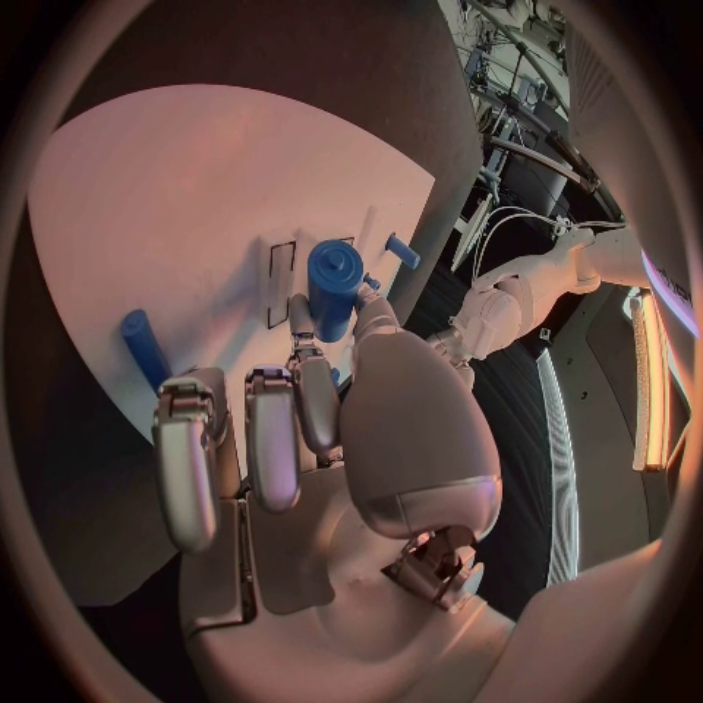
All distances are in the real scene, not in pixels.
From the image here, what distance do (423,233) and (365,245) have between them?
0.226 m

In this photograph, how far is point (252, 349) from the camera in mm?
155

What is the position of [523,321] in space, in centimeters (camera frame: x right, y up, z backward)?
(30.8, 4.1, -26.1)

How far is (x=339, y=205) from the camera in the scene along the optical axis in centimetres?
14.2

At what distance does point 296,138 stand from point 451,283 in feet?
8.132

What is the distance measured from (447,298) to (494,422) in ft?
3.712

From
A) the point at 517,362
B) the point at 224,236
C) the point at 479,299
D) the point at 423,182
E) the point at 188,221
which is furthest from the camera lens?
the point at 517,362

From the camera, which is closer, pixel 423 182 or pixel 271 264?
pixel 271 264

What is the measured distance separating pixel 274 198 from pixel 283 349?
118mm

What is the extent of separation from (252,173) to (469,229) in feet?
5.614

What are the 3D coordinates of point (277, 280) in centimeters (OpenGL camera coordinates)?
(-4.6, 3.8, -12.5)

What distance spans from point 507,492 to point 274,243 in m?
1.387

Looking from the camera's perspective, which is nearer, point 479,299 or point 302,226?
point 302,226

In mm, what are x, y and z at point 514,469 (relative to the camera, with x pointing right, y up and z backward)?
(1081, -612, -907)

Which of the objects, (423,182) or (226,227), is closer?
(226,227)

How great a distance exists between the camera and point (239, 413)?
17.8 centimetres

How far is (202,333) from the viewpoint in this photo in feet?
0.348

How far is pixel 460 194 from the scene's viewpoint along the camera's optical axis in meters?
0.415

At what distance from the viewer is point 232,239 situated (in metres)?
0.092

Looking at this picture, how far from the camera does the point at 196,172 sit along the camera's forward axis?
0.059 m

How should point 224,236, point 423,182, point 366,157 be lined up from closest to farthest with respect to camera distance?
point 224,236, point 366,157, point 423,182

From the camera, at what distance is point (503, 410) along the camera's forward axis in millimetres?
1177

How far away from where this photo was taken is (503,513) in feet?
2.377
